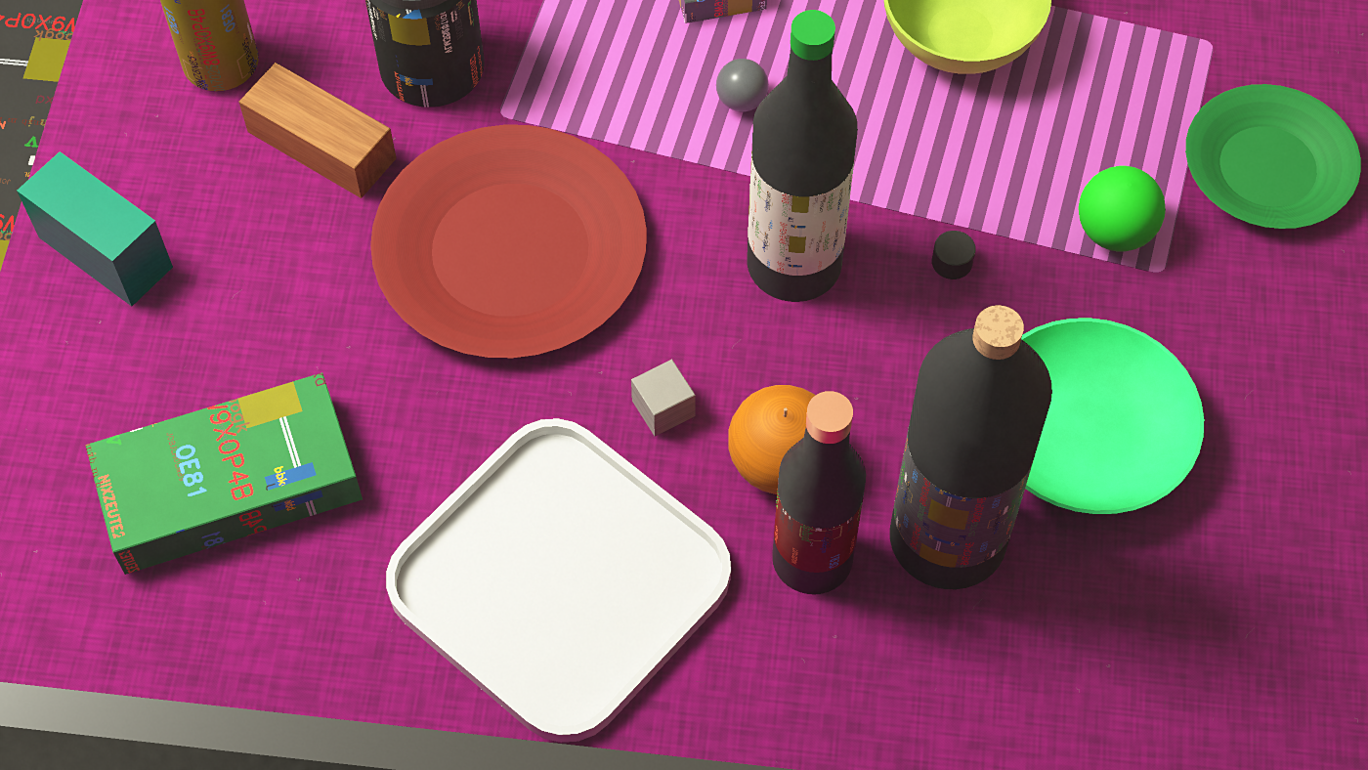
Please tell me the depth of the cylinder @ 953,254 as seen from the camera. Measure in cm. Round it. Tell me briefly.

The cylinder @ 953,254 sits about 177 centimetres away.

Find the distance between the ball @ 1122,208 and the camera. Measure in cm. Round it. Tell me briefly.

Close to 174 centimetres.

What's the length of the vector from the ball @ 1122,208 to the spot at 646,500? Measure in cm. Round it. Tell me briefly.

I get 43 centimetres.

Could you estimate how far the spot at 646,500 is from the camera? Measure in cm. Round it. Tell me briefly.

169 centimetres from the camera.

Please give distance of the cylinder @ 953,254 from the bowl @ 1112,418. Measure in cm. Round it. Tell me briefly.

Roughly 18 centimetres.

